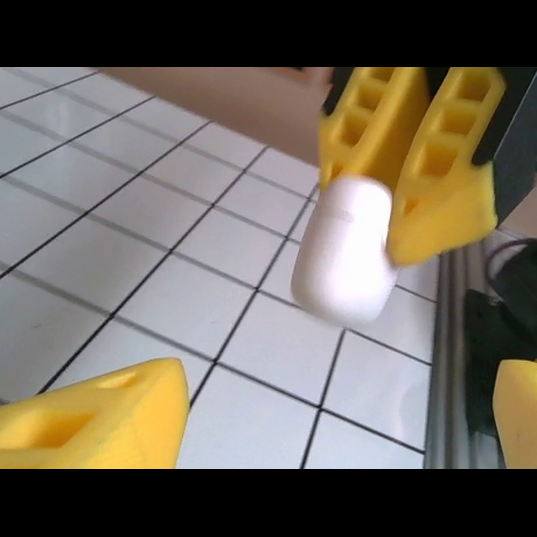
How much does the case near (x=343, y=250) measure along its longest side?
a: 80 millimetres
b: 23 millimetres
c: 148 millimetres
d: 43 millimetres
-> d
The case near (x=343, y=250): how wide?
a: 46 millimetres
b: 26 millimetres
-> b
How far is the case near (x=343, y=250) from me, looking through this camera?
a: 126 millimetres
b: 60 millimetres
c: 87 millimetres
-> a
